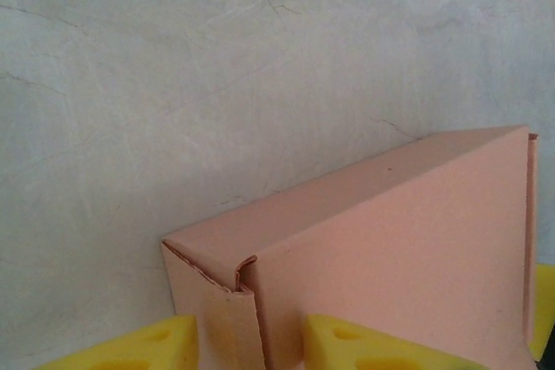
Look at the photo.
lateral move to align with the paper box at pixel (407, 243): 5 cm right
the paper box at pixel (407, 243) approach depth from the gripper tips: 3 cm
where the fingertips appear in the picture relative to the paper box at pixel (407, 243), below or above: below
